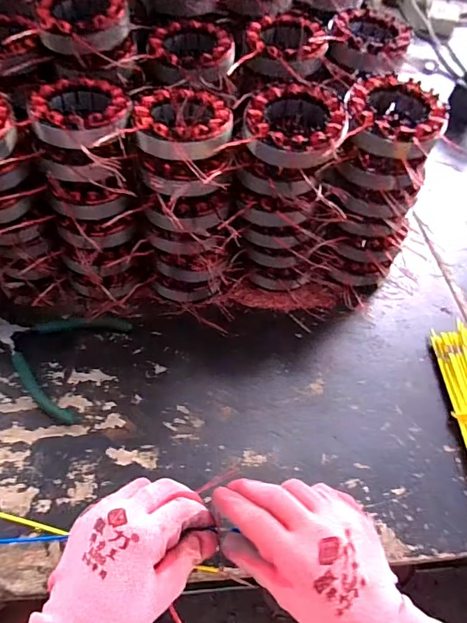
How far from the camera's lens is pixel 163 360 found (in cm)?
44.9

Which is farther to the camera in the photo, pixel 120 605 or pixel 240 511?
pixel 240 511

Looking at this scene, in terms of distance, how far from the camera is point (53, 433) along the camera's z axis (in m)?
0.384

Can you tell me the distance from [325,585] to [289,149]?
323 millimetres

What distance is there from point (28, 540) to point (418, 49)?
1.011m

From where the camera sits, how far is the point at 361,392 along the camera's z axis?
45.7 cm

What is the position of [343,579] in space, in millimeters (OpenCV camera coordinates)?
(65, 161, 257)

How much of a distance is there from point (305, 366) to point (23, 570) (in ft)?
1.043

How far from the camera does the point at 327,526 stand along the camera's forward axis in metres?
0.271

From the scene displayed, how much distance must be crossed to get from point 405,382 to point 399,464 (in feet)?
0.301

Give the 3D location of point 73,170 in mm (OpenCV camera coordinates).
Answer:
(-141, -122, 384)

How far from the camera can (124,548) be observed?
25.5cm

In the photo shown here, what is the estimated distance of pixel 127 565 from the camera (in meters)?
0.251

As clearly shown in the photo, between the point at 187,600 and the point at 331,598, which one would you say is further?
the point at 187,600

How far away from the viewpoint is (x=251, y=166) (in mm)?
411

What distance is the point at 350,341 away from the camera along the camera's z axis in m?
0.494

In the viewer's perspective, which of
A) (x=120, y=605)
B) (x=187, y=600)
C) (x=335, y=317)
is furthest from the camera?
(x=187, y=600)

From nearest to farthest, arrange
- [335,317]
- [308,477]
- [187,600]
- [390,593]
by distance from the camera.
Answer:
[390,593]
[308,477]
[335,317]
[187,600]

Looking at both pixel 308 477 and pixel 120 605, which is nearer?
pixel 120 605

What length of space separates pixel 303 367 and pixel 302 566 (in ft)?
0.764

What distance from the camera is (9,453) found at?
0.368 meters

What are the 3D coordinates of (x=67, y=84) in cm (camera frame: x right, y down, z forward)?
(-15.2, -20.5, 40.5)

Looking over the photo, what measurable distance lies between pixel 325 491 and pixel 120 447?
0.610 ft
